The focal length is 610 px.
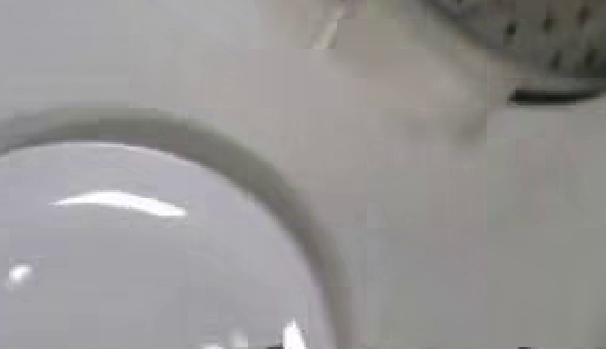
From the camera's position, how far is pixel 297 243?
0.46 meters

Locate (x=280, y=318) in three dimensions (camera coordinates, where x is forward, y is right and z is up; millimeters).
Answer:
(445, -15, -105)

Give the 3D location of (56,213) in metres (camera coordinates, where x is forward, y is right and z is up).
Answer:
(0.417, -0.159, -0.026)

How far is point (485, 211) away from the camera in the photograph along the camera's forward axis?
0.49m

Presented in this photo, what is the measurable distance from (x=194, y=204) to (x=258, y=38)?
0.416 ft

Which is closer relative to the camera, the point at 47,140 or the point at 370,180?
the point at 47,140

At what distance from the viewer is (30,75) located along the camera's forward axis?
42.0 centimetres

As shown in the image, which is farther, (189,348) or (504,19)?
(189,348)

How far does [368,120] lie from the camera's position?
0.47 m

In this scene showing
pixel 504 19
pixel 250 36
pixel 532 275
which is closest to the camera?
pixel 504 19

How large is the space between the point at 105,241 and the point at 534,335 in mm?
353

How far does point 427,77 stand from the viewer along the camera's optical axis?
267 mm

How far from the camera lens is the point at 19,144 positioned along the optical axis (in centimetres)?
42.0

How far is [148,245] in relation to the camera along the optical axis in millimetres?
431

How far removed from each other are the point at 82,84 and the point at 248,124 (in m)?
0.11

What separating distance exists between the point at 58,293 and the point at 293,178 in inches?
6.98

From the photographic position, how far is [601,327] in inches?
20.40

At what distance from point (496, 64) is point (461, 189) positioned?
23.3cm

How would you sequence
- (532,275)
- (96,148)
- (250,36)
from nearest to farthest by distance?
(96,148)
(250,36)
(532,275)

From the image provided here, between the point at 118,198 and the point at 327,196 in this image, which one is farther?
the point at 327,196

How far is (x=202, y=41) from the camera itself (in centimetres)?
44.1

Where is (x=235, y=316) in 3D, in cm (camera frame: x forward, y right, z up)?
(44.5, -4.8, -10.3)

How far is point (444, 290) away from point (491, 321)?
0.174ft
